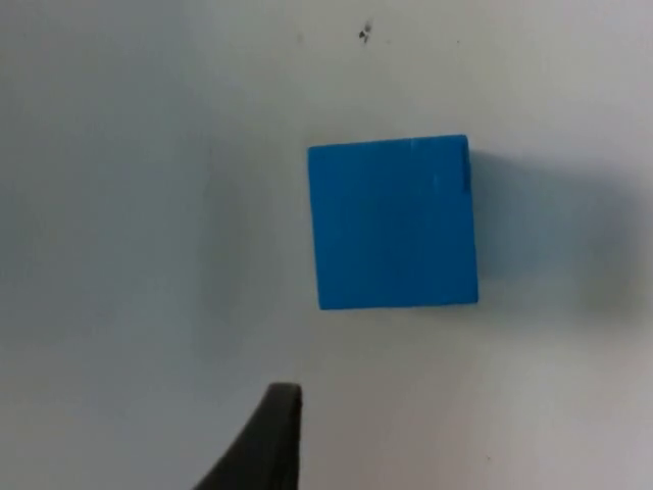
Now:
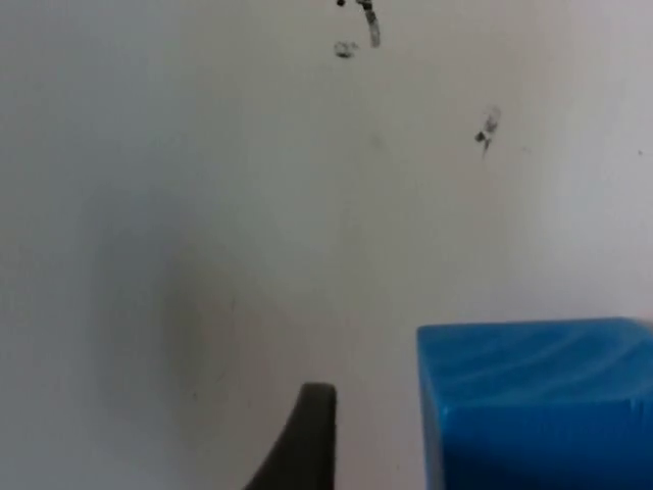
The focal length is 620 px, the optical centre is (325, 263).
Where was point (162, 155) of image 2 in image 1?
[172, 58]
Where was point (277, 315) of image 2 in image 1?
[243, 164]
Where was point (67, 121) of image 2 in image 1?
[114, 38]
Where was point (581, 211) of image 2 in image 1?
[436, 91]
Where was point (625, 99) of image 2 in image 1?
[462, 17]
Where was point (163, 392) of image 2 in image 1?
[169, 216]
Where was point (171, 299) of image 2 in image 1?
[176, 153]
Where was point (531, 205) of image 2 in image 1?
[405, 87]
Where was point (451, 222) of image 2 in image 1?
[355, 99]
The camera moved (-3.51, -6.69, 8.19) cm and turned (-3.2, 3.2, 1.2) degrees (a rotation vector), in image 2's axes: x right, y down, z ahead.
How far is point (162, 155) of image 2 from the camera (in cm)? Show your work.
In image 1: (172, 58)
Lens distortion: small
With the camera's turn undone = (172, 58) rotated by (3.2, -3.2, -1.2) degrees = (126, 19)
Disparity in y = 19 - 155 = -136 px
Pixels from centre = 19 - 263 = -244 px
Depth = (focal length * move down - pixels from centre * move ahead) / disparity = (620 * (-6.69) - (-244) * 8.19) / (-136) = (-4147.8 - (-1998.36)) / (-136) = -2149.44 / (-136) = 15.8 cm
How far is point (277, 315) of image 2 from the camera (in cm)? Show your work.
In image 1: (243, 164)
Lens distortion: small
With the camera's turn undone = (243, 164) rotated by (3.2, -3.2, -1.2) degrees = (204, 129)
Disparity in y = 129 - 315 = -186 px
Pixels from centre = 129 - 263 = -134 px
Depth = (focal length * move down - pixels from centre * move ahead) / disparity = (620 * (-6.69) - (-134) * 8.19) / (-186) = (-4147.8 - (-1097.46)) / (-186) = -3050.34 / (-186) = 16.4 cm
